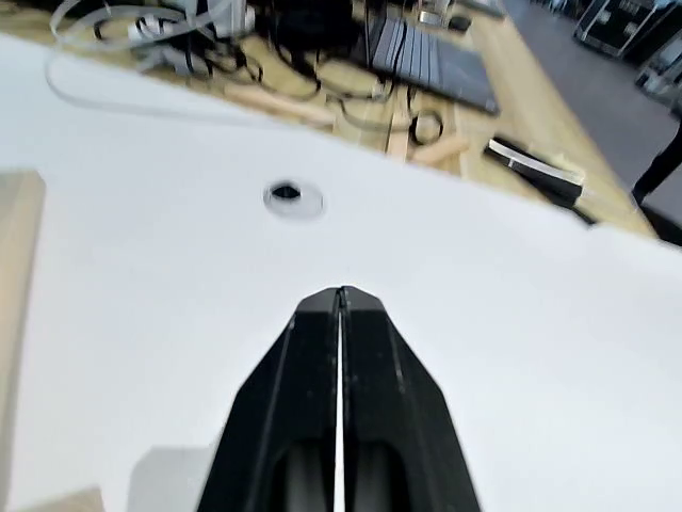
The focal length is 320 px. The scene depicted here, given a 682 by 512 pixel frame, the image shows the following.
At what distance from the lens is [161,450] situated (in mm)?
162

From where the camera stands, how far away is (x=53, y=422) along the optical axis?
6.21 inches

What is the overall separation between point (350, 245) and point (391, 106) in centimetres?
30.5

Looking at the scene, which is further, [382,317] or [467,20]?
[467,20]

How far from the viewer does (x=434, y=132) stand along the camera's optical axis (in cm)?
44.3

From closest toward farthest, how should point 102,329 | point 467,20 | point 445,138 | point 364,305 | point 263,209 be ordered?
point 364,305
point 102,329
point 263,209
point 445,138
point 467,20

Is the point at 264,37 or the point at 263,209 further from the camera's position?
the point at 264,37

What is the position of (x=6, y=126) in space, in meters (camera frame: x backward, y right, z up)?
(-0.257, -0.273, 0.122)

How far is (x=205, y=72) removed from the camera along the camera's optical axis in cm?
38.5

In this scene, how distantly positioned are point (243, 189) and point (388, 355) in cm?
25.2

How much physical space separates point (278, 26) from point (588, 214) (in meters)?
0.52

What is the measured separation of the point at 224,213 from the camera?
26.0 cm

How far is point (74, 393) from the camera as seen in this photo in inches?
6.58

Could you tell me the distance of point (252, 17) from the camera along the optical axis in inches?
18.11

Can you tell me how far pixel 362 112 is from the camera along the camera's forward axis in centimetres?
44.0

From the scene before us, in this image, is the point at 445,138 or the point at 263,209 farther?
the point at 445,138

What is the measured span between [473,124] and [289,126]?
0.989 feet

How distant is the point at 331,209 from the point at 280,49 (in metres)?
0.34

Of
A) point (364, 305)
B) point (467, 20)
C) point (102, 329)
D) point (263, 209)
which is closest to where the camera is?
point (364, 305)

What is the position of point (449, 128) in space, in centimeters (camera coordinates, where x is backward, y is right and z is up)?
(-47.2, 15.8, 21.4)

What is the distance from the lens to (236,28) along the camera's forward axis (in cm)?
41.8

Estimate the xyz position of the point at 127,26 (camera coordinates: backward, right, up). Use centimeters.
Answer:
(-40.9, -27.3, 31.8)

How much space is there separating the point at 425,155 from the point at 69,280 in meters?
0.37
